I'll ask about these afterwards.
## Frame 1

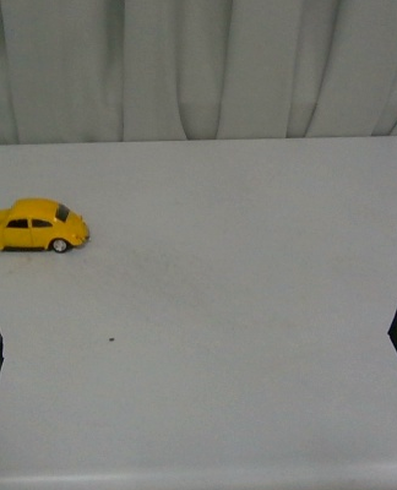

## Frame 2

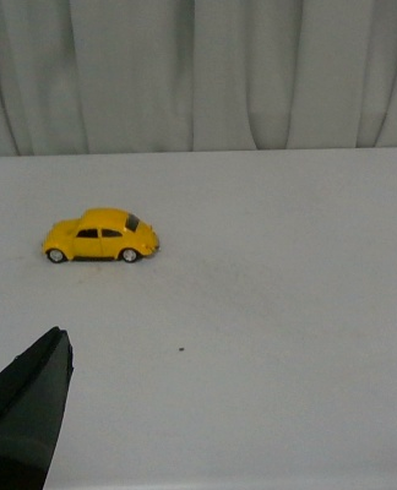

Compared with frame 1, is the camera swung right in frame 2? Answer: no
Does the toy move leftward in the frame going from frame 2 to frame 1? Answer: yes
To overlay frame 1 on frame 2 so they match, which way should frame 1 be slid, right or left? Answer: right
